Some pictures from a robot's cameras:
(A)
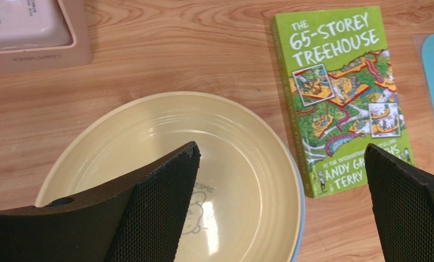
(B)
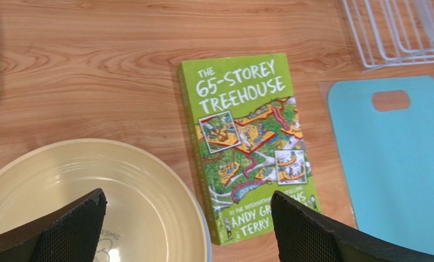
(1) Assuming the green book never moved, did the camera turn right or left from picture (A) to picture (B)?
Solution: right
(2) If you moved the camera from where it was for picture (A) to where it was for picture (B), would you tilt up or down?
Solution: up
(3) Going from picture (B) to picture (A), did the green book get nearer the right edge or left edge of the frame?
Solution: right edge
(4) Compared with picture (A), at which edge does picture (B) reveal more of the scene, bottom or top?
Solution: top
